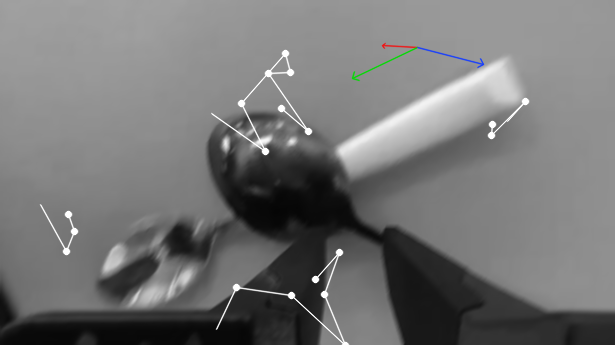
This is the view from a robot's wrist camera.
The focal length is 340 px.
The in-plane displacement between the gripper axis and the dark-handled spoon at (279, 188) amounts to 24 mm to the left and 17 mm up.
